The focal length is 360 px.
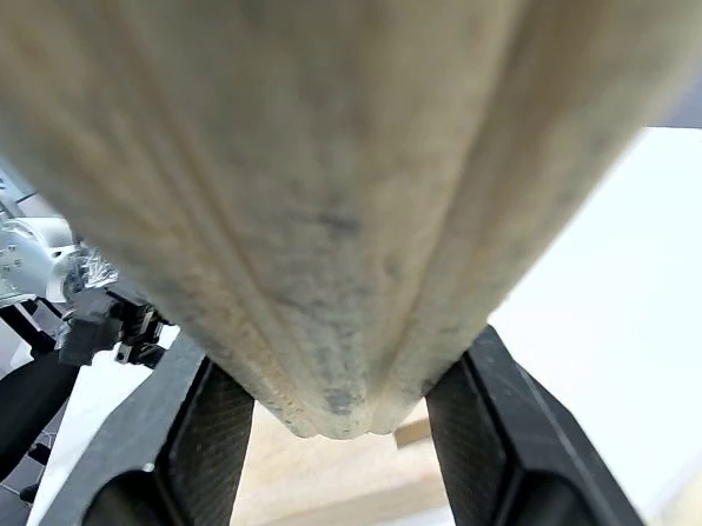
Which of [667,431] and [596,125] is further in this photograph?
[667,431]

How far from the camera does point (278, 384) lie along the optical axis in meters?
0.069

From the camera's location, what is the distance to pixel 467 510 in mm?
63

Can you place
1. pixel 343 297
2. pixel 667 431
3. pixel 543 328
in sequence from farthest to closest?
pixel 543 328
pixel 667 431
pixel 343 297

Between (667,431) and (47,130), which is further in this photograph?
(667,431)

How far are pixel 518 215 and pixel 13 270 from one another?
15.04 inches

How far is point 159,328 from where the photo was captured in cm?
28.6

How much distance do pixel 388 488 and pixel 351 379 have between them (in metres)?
0.167

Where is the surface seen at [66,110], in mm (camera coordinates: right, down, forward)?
(-27, -14, 34)

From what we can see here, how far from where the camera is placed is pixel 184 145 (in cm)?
3.7

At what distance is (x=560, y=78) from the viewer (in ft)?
0.114

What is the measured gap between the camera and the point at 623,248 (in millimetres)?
267

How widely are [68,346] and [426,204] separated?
0.906 ft

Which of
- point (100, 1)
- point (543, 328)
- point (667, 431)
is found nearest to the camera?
point (100, 1)

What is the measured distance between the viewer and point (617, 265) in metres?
0.258

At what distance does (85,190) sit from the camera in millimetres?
38

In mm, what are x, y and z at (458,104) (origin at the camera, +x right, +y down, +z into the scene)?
(10, -15, 36)

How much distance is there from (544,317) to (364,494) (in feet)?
0.543

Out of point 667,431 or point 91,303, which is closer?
point 667,431

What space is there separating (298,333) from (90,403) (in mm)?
474

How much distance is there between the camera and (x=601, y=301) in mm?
240

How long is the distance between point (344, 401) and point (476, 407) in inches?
1.08

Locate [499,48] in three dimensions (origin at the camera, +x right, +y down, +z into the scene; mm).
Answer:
(13, -19, 33)
